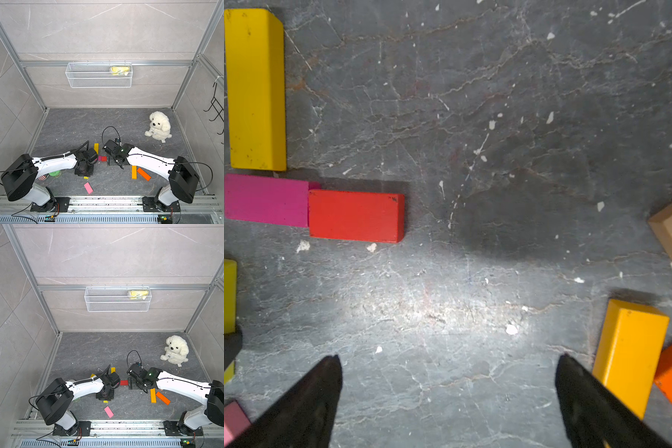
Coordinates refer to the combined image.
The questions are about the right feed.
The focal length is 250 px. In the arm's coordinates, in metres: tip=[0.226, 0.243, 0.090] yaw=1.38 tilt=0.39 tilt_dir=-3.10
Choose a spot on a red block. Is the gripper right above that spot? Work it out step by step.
Red block: pixel (355, 215)
Going straight down, the gripper lands at: (468, 291)
Offset right in the picture ~ -0.072 m
Offset up in the picture ~ 0.049 m
Picture right, in the arm's axes = (cos(yaw), sin(yaw)) = (cos(1.38), sin(1.38)) = (0.190, 0.982)
Picture up, in the arm's axes = (-sin(yaw), cos(yaw)) = (-0.982, 0.190)
Move = offset right * picture right + offset up * picture up = -0.072 * (0.190, 0.982) + 0.049 * (-0.982, 0.190) = (-0.062, -0.061) m
Target = tip + move = (0.226, 0.243) + (-0.062, -0.061) = (0.164, 0.182) m
Distance to move = sqrt((-0.062)**2 + (-0.061)**2) = 0.087 m
Lined up (within 0.02 m)? 0.087 >= 0.02, so no
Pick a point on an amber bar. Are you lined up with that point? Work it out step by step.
Amber bar: pixel (626, 356)
Going straight down, the gripper lands at: (468, 291)
Offset right in the picture ~ 0.100 m
Offset up in the picture ~ -0.031 m
Picture right, in the arm's axes = (cos(yaw), sin(yaw)) = (cos(1.38), sin(1.38)) = (0.190, 0.982)
Picture up, in the arm's axes = (-sin(yaw), cos(yaw)) = (-0.982, 0.190)
Move = offset right * picture right + offset up * picture up = 0.100 * (0.190, 0.982) + (-0.031) * (-0.982, 0.190) = (0.049, 0.092) m
Target = tip + move = (0.226, 0.243) + (0.049, 0.092) = (0.275, 0.335) m
Distance to move = sqrt(0.049**2 + 0.092**2) = 0.104 m
Lined up (within 0.02 m)? 0.104 >= 0.02, so no
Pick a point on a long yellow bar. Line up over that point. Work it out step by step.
Long yellow bar: pixel (256, 89)
Going straight down, the gripper lands at: (468, 291)
Offset right in the picture ~ -0.134 m
Offset up in the picture ~ 0.122 m
Picture right, in the arm's axes = (cos(yaw), sin(yaw)) = (cos(1.38), sin(1.38)) = (0.190, 0.982)
Picture up, in the arm's axes = (-sin(yaw), cos(yaw)) = (-0.982, 0.190)
Move = offset right * picture right + offset up * picture up = -0.134 * (0.190, 0.982) + 0.122 * (-0.982, 0.190) = (-0.145, -0.108) m
Target = tip + move = (0.226, 0.243) + (-0.145, -0.108) = (0.081, 0.135) m
Distance to move = sqrt((-0.145)**2 + (-0.108)**2) = 0.181 m
Lined up before the move (within 0.02 m)? 0.181 >= 0.02, so no
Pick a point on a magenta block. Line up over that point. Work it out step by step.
Magenta block: pixel (266, 200)
Going straight down, the gripper lands at: (468, 291)
Offset right in the picture ~ -0.132 m
Offset up in the picture ~ 0.058 m
Picture right, in the arm's axes = (cos(yaw), sin(yaw)) = (cos(1.38), sin(1.38)) = (0.190, 0.982)
Picture up, in the arm's axes = (-sin(yaw), cos(yaw)) = (-0.982, 0.190)
Move = offset right * picture right + offset up * picture up = -0.132 * (0.190, 0.982) + 0.058 * (-0.982, 0.190) = (-0.082, -0.119) m
Target = tip + move = (0.226, 0.243) + (-0.082, -0.119) = (0.144, 0.124) m
Distance to move = sqrt((-0.082)**2 + (-0.119)**2) = 0.145 m
Lined up before the move (within 0.02 m)? 0.145 >= 0.02, so no
